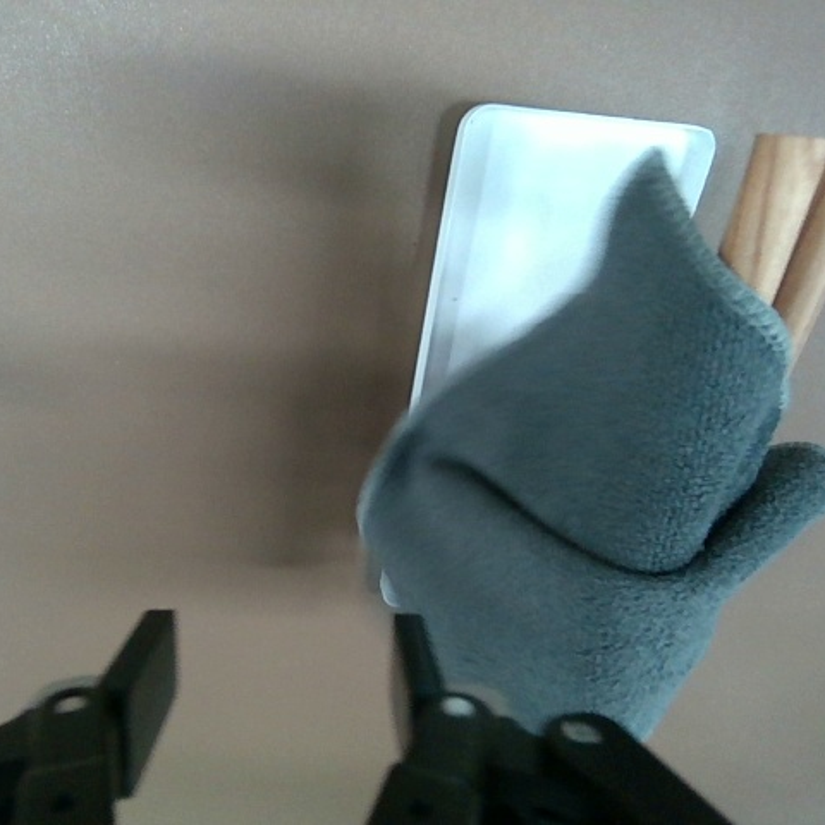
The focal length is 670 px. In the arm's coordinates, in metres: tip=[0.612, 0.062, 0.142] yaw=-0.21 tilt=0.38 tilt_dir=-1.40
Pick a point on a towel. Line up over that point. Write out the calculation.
Towel: at (569, 507)
Where the gripper would land: (249, 418)
Gap right in the image: about 0.095 m
Gap up in the image: about 0.010 m (measured in the arm's xy plane; from this camera angle, the point appears below the landing spot)
Image right, in the arm's axes = (cos(yaw), sin(yaw)) = (cos(-0.21), sin(-0.21)) = (0.978, -0.208)
Image up, in the arm's axes = (-sin(yaw), cos(yaw)) = (0.208, 0.978)
Move = gap right * image right + gap up * image up = 0.095 * (0.978, -0.208) + 0.010 * (0.208, 0.978) = (0.095, -0.010) m
Target = tip + move = (0.612, 0.062) + (0.095, -0.010) = (0.707, 0.052) m
Distance to move = sqrt(0.095^2 + (-0.010)^2) = 0.096 m
Lined up before moving (within 0.02 m)? 0.096 >= 0.02, so no
